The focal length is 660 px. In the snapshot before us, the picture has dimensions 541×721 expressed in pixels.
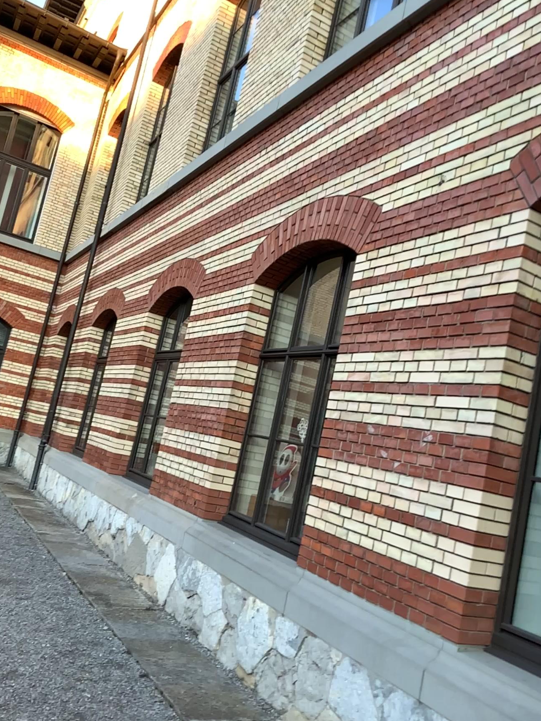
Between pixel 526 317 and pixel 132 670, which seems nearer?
pixel 526 317

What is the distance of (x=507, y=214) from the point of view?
375 centimetres

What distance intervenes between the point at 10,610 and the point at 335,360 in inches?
122

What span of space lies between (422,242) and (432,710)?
274cm

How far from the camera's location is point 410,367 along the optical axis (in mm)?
4191

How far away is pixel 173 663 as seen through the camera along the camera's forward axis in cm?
470

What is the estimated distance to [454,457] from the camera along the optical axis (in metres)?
3.72

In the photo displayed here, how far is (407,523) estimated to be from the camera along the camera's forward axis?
151 inches

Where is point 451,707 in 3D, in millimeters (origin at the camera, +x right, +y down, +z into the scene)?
(857, 1646, 3158)

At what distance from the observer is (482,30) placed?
4324 mm

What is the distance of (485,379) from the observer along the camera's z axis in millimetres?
3685

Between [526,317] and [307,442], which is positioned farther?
[307,442]

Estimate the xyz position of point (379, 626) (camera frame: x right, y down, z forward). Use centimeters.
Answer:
(62, 150, 375)

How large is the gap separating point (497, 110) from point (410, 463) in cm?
219

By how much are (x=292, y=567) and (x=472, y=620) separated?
1.60 metres

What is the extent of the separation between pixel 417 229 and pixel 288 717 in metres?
3.23

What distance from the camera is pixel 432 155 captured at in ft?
14.7

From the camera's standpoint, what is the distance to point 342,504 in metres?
4.42

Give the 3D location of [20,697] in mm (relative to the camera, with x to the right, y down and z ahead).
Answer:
(-1429, 1928, 3771)

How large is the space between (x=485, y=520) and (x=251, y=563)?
2.13 meters
